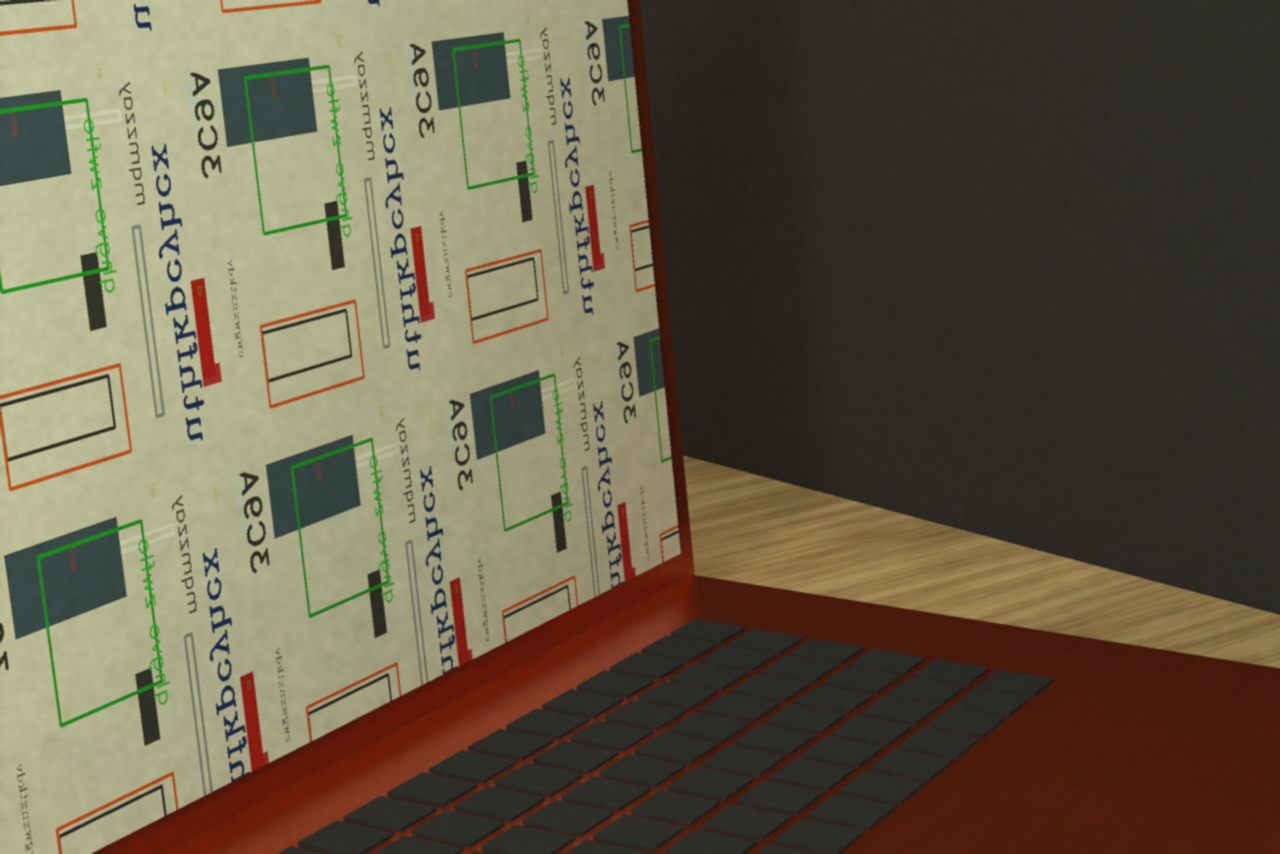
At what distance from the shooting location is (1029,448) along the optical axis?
3.092 feet

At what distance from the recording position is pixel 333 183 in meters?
0.69

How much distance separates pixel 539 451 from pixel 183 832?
0.607 feet

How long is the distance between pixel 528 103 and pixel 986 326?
23.5 cm

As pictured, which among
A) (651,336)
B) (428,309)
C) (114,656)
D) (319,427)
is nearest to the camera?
(114,656)

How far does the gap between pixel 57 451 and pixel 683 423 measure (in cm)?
49.2

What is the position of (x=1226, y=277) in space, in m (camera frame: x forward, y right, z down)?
(0.872, 0.186, -0.047)

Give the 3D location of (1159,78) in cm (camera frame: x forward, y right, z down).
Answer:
(88.1, 16.6, -11.1)

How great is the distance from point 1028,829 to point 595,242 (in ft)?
0.79

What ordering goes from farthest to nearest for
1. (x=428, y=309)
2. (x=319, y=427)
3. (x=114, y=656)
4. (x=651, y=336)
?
(x=651, y=336) → (x=428, y=309) → (x=319, y=427) → (x=114, y=656)

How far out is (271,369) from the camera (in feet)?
2.20

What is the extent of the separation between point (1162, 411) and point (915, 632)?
0.466 ft

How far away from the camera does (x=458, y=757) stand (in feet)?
2.28

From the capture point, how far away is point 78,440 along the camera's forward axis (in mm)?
606

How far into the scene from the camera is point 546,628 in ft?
2.58

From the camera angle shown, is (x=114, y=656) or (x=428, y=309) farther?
(x=428, y=309)

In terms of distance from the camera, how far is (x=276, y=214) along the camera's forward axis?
672 millimetres

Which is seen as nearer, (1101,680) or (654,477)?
(1101,680)

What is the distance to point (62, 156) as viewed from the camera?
602 millimetres

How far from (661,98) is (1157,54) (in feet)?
0.77

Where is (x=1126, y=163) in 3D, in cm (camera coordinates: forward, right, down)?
(89.5, 15.8, -8.6)

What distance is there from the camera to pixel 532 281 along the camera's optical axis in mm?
779

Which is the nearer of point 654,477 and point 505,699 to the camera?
point 505,699
